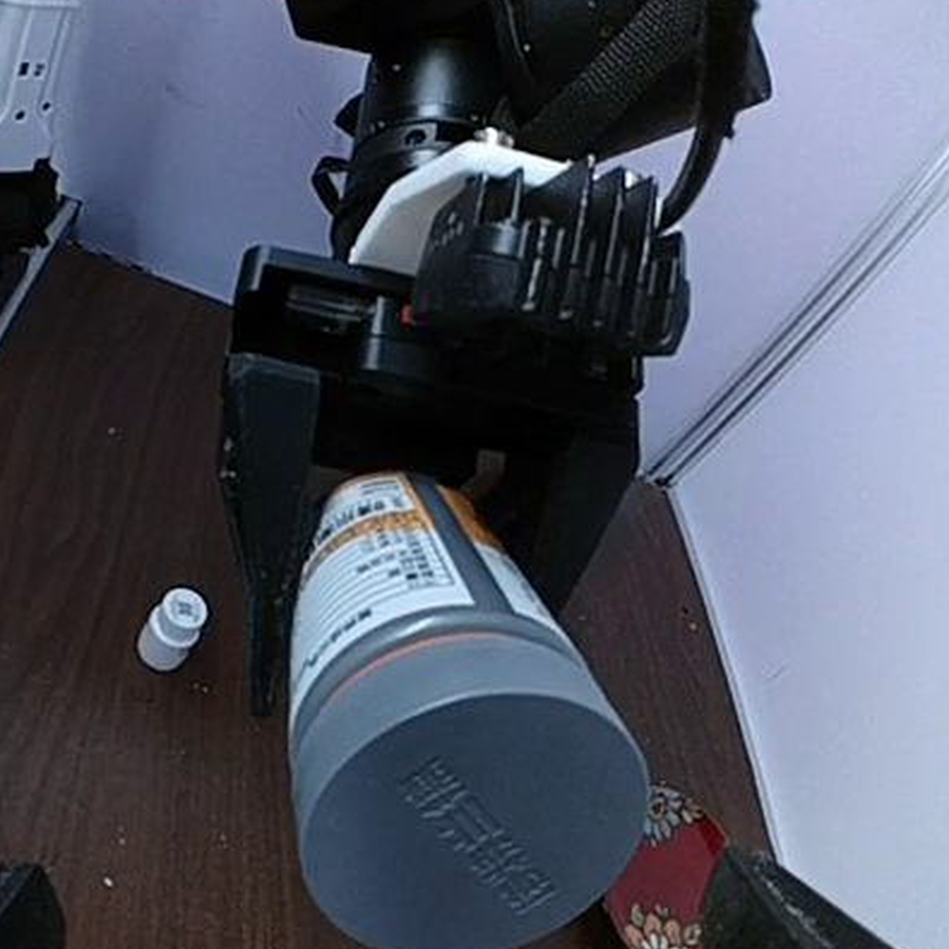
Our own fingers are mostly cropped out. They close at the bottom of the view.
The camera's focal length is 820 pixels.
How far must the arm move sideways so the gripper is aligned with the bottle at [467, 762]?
Right by 0.4 inches.
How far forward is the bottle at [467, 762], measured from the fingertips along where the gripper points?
0.6 inches.
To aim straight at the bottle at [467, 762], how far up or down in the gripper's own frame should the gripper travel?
Up by 0.5 inches.
